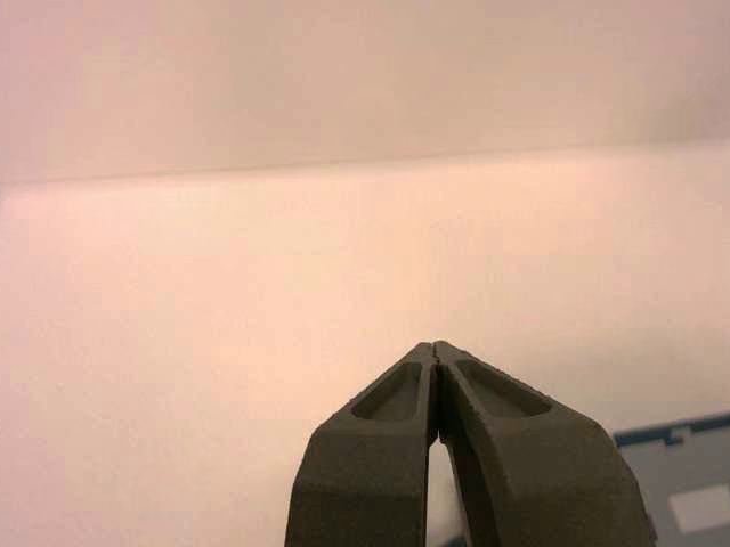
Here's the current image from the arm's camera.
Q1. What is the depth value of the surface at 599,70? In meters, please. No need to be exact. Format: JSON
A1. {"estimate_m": 0.48}

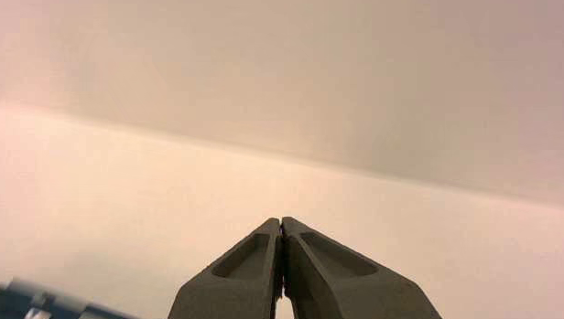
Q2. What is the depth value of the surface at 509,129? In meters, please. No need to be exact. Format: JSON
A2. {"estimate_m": 0.50}

